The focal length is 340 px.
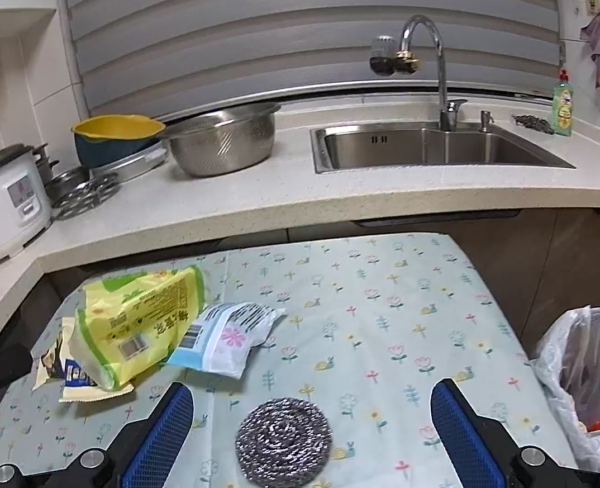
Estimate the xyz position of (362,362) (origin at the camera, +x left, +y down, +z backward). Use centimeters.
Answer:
(-6.1, 11.5, -32.0)

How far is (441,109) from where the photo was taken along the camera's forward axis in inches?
34.51

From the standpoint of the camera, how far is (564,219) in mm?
531

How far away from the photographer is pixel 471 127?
917 mm

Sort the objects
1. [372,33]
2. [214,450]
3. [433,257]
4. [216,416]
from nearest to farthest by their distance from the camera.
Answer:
[214,450], [216,416], [433,257], [372,33]

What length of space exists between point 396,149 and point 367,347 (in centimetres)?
76.0

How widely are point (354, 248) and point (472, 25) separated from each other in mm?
950

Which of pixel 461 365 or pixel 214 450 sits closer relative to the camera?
pixel 214 450

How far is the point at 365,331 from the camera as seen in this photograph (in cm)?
35.6

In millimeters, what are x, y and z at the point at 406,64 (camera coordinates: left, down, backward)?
(-221, -396, -652)

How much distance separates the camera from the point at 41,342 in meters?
0.442

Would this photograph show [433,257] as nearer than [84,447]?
No

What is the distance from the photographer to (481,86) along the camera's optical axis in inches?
38.39

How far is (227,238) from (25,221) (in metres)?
0.499

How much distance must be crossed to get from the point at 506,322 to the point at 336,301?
204 mm

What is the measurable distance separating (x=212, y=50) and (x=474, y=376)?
106.9 centimetres

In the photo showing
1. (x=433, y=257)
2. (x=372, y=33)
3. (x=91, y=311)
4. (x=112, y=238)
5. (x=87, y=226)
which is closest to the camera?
(x=91, y=311)

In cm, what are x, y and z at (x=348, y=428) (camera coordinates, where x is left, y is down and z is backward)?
(-4.0, 15.3, -25.8)

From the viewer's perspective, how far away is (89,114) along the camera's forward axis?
99.8cm

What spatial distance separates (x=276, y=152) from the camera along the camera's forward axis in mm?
790

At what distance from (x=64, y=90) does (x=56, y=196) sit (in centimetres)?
41.6

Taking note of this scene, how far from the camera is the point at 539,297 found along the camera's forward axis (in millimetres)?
629
